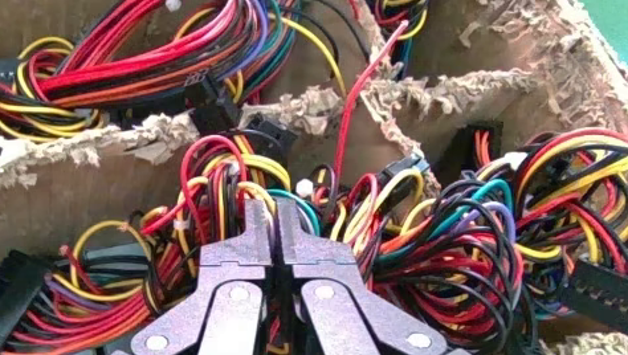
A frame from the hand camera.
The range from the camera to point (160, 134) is 0.177 m.
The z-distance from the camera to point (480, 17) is 0.276 m.
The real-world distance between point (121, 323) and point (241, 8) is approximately 0.112 m.
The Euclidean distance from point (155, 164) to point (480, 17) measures 0.169 m.
